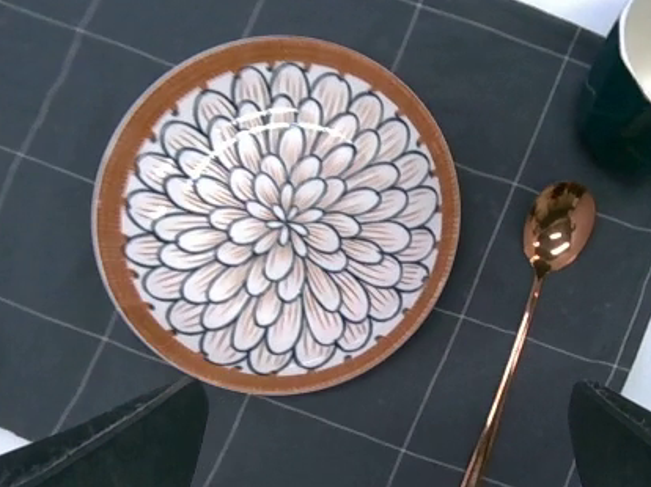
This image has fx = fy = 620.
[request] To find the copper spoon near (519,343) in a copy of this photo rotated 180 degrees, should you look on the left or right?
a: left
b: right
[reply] a: left
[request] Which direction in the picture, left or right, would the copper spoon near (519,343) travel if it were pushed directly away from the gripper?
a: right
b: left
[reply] a: right
